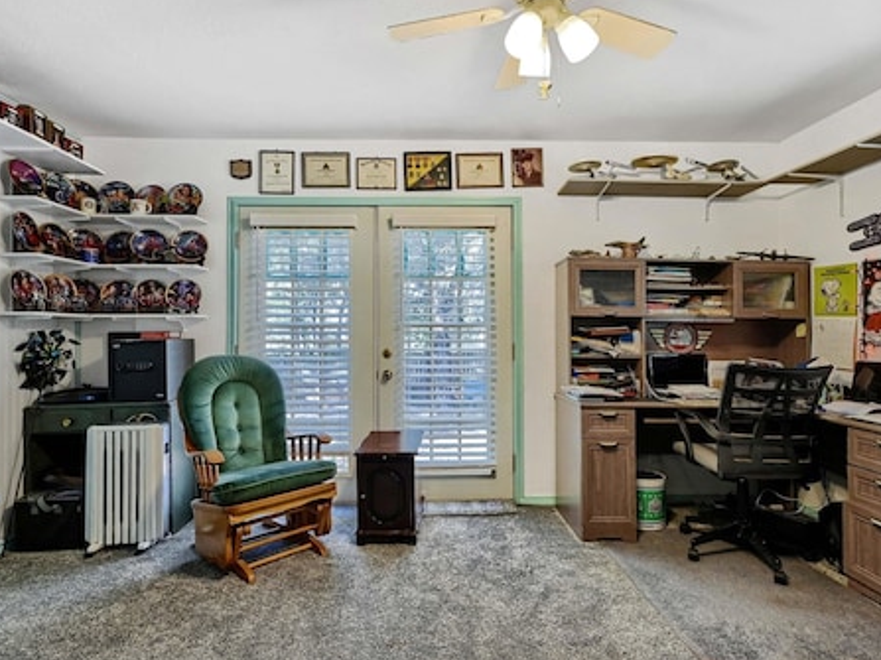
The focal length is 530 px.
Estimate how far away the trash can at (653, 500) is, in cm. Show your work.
Endpoints: (651, 471), (651, 531)
Actual span ≈ 36.9 cm
Apparent span = 531 - 471 = 60 px
Distance from the camera = focal length · actual span / apparent span = 530 · 36.9 / 60 = 325.9 cm
